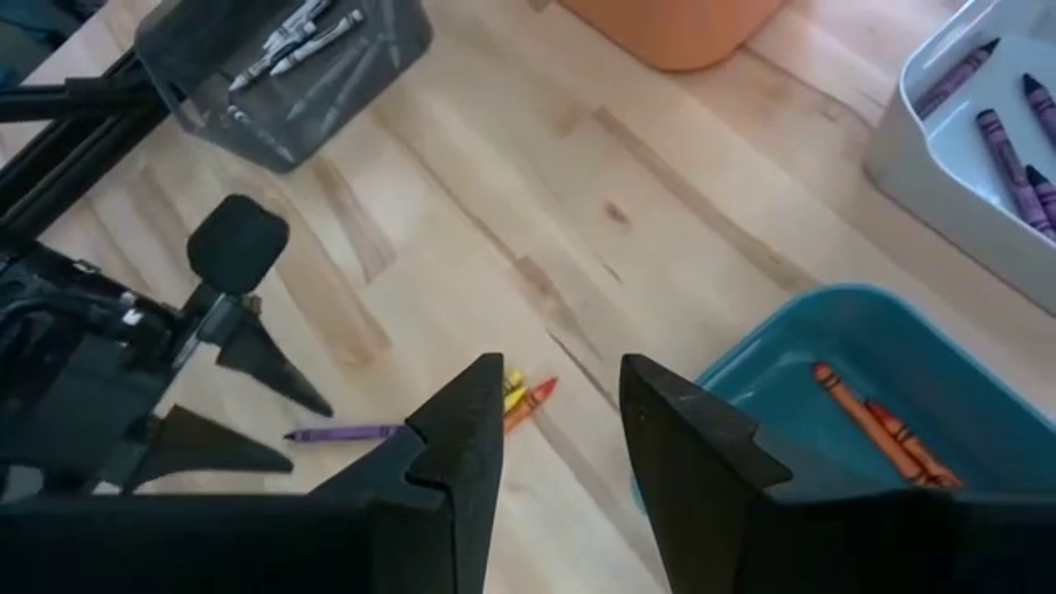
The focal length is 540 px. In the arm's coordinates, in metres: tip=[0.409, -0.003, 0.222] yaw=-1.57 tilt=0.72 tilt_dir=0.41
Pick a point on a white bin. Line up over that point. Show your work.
White bin: at (929, 165)
Where the gripper would land: (668, 429)
Error right in the image ≈ 0.138 m
Error up in the image ≈ 0.121 m
Image right, in the arm's axes = (cos(yaw), sin(yaw)) = (cos(-1.57), sin(-1.57)) = (0.001, -1.000)
Image up, in the arm's axes = (-sin(yaw), cos(yaw)) = (1.000, 0.001)
Move = error right × image right + error up × image up = 0.138 × (0.001, -1.000) + 0.121 × (1.000, 0.001) = (0.121, -0.138) m
Goal = tip + move = (0.409, -0.003) + (0.121, -0.138) = (0.530, -0.141) m
Length of the move = √(0.121² + (-0.138)²) = 0.184 m
Lined up to begin with (within 0.02 m)? 0.184 ≥ 0.02, so no
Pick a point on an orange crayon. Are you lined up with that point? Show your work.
Orange crayon: at (914, 446)
Where the gripper would land: (668, 429)
Error right in the image ≈ 0.122 m
Error up in the image ≈ -0.010 m
Image right, in the arm's axes = (cos(yaw), sin(yaw)) = (cos(-1.57), sin(-1.57)) = (0.001, -1.000)
Image up, in the arm's axes = (-sin(yaw), cos(yaw)) = (1.000, 0.001)
Move = error right × image right + error up × image up = 0.122 × (0.001, -1.000) + (-0.010) × (1.000, 0.001) = (-0.010, -0.122) m
Goal = tip + move = (0.409, -0.003) + (-0.010, -0.122) = (0.399, -0.125) m
Length of the move = √((-0.010)² + (-0.122)²) = 0.122 m
Lined up (within 0.02 m)? 0.122 ≥ 0.02, so no
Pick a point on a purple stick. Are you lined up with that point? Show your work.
Purple stick: at (1002, 150)
Where the gripper would land: (668, 429)
Error right in the image ≈ 0.191 m
Error up in the image ≈ 0.146 m
Image right, in the arm's axes = (cos(yaw), sin(yaw)) = (cos(-1.57), sin(-1.57)) = (0.001, -1.000)
Image up, in the arm's axes = (-sin(yaw), cos(yaw)) = (1.000, 0.001)
Move = error right × image right + error up × image up = 0.191 × (0.001, -1.000) + 0.146 × (1.000, 0.001) = (0.146, -0.191) m
Goal = tip + move = (0.409, -0.003) + (0.146, -0.191) = (0.555, -0.194) m
Length of the move = √(0.146² + (-0.191)²) = 0.240 m
Lined up (within 0.02 m)? 0.240 ≥ 0.02, so no
